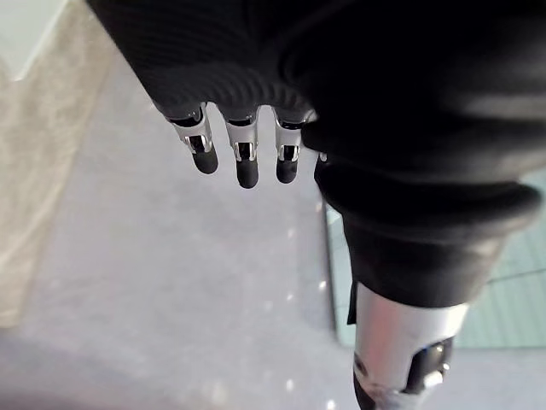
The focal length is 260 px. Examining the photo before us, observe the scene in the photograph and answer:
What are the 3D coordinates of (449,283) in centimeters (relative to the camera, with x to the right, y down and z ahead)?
(4.1, 1.6, 6.3)

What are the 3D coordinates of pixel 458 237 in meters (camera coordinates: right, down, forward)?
(0.038, 0.005, 0.055)

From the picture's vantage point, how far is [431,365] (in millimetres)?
81

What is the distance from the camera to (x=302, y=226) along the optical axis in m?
0.36

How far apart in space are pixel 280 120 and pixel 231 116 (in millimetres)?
31

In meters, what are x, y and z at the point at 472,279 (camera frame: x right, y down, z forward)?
(0.046, 0.016, 0.062)

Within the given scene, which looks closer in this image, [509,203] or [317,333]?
[509,203]

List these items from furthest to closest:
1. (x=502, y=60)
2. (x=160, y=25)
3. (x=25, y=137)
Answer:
(x=25, y=137), (x=160, y=25), (x=502, y=60)

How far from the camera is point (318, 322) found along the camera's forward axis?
308mm

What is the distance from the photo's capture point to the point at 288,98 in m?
0.07

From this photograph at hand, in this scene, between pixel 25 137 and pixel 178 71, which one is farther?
pixel 25 137

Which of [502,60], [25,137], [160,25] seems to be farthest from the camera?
[25,137]

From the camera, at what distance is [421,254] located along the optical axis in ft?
0.20

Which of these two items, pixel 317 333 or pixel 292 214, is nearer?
pixel 317 333

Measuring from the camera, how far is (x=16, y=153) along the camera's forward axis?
244 millimetres

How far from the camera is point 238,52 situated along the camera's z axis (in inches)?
2.40

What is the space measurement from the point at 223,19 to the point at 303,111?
0.07 m

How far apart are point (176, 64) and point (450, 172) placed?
0.07 m

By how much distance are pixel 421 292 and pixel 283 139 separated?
4.50 inches

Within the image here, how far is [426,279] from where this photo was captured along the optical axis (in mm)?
64

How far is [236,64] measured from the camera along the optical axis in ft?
0.21

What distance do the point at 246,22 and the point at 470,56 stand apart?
0.04 metres
